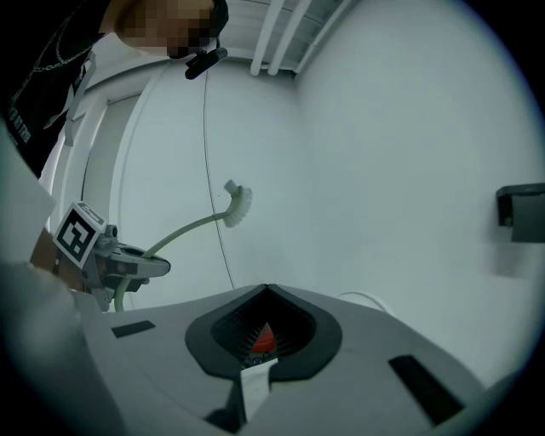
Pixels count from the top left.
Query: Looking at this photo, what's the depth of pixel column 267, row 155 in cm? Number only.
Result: 87.6
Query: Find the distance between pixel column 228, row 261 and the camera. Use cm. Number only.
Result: 77.8
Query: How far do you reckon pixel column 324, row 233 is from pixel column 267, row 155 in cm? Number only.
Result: 69.6
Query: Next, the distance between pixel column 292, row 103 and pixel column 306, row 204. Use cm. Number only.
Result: 99.3
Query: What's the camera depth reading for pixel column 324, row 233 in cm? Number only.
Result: 85.9
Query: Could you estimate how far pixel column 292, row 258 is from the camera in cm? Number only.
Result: 91.3
